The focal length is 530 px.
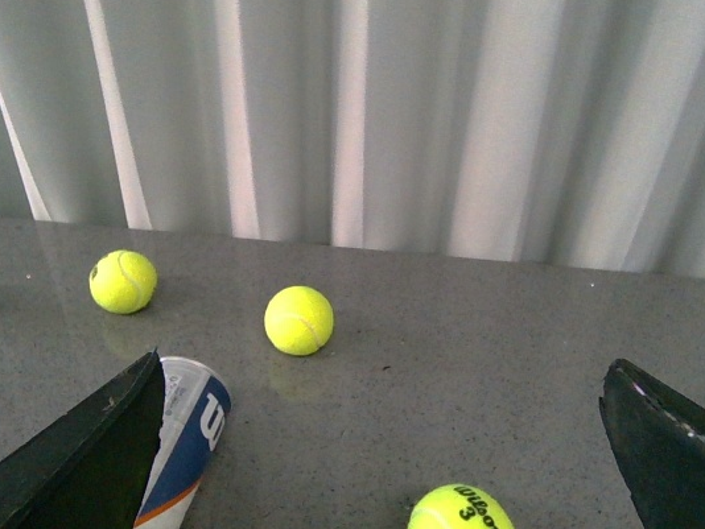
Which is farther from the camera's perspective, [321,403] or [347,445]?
[321,403]

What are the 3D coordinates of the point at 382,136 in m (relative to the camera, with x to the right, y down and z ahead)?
(0.035, -0.152, 0.624)

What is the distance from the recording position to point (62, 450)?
0.233ft

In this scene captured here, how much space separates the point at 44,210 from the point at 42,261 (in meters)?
0.117

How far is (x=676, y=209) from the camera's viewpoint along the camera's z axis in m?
0.665

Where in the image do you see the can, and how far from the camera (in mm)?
(180,457), 337 mm

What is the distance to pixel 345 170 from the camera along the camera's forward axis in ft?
2.156

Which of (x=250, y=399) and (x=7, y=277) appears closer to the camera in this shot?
(x=250, y=399)

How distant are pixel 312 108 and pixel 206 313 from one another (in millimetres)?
276

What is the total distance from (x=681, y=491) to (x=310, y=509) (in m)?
0.341

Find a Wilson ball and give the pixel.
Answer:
(462, 528)

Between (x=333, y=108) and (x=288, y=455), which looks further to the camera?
(x=333, y=108)

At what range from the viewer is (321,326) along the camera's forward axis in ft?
1.660

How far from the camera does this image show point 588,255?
703 mm

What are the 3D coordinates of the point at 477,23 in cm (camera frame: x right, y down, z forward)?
(13.4, -26.0, 56.2)

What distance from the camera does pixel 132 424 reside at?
3.32 inches

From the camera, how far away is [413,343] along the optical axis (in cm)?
54.8

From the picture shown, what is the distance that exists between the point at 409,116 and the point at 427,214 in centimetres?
13.9

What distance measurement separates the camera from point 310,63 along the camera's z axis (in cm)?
60.8
